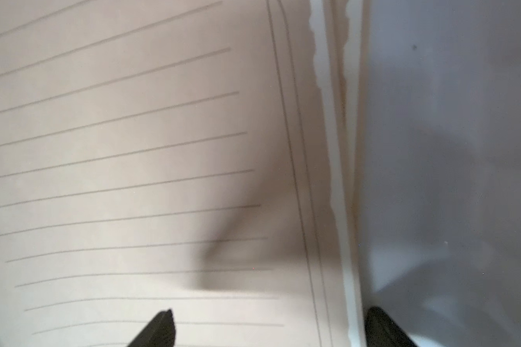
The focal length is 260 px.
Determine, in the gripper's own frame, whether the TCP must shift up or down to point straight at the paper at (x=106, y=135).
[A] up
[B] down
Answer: A
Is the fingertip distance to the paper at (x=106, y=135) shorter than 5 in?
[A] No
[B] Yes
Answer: B
